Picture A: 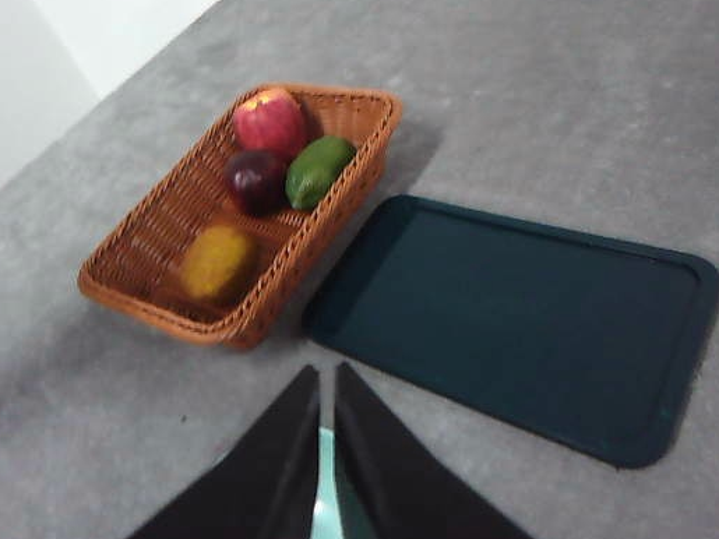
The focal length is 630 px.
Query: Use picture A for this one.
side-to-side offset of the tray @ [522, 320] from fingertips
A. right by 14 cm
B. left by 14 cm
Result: A
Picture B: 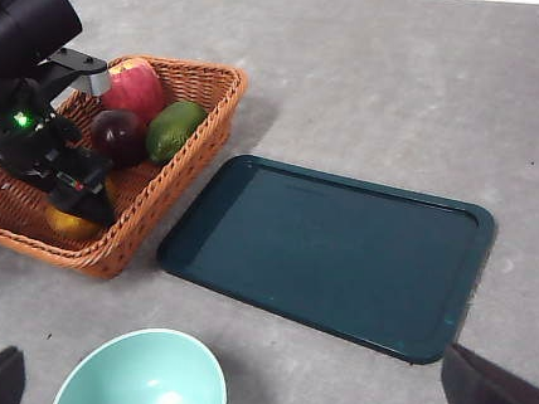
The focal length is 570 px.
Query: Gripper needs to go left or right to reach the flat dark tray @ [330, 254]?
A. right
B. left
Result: A
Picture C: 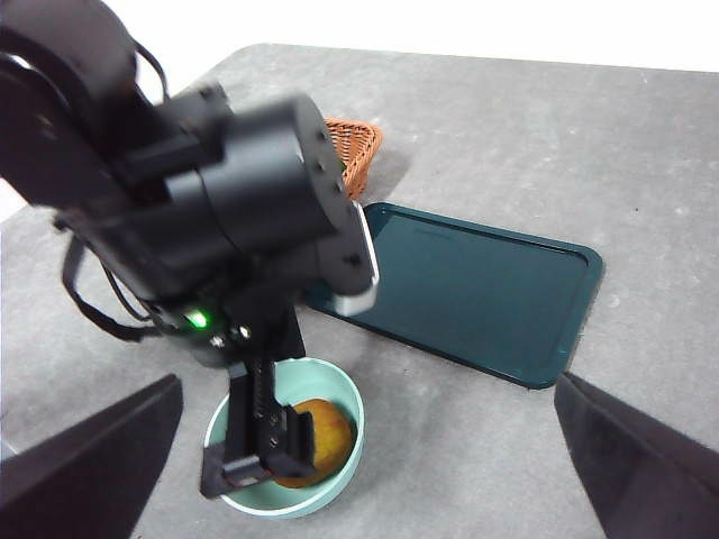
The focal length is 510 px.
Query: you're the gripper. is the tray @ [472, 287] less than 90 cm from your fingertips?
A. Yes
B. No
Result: A
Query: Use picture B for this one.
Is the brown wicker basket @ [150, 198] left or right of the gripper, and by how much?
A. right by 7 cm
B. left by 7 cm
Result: B
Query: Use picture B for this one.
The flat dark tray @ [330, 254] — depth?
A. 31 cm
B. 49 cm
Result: B
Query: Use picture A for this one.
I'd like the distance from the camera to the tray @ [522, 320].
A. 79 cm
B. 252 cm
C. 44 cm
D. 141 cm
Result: C
